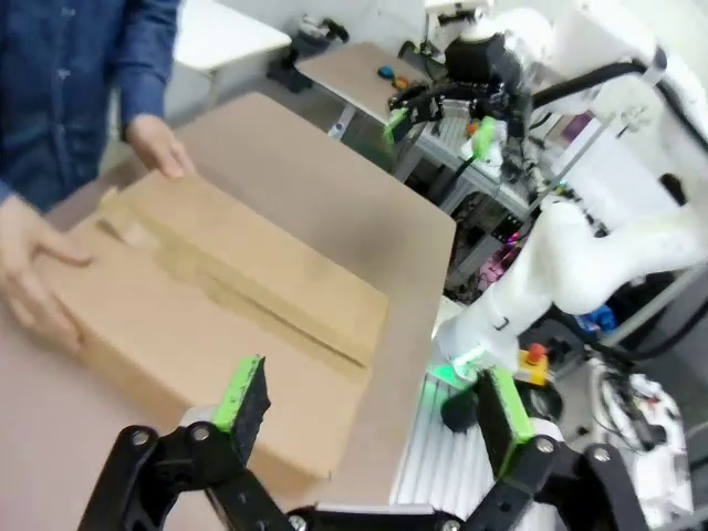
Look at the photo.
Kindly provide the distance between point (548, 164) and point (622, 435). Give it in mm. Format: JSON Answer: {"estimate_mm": 1682}
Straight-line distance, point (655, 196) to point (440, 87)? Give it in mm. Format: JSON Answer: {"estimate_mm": 1559}
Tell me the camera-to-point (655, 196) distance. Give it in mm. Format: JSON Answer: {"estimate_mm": 1366}
